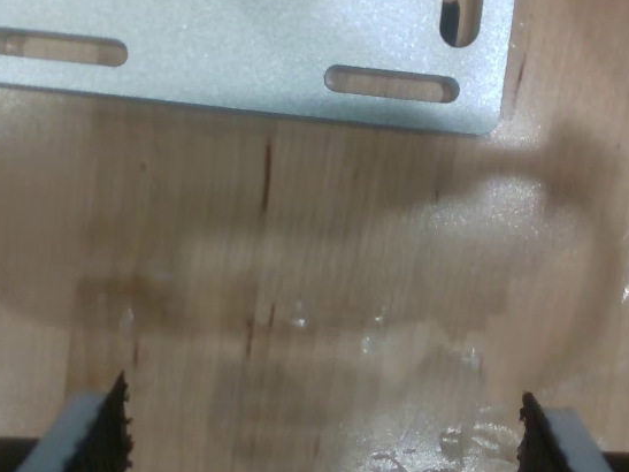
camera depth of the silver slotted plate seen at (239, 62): 6.4 inches
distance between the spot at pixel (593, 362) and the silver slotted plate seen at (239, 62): 4.5 inches
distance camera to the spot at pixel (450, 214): 6.8 inches
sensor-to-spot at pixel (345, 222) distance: 6.8 inches
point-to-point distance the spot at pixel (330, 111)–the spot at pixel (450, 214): 1.5 inches
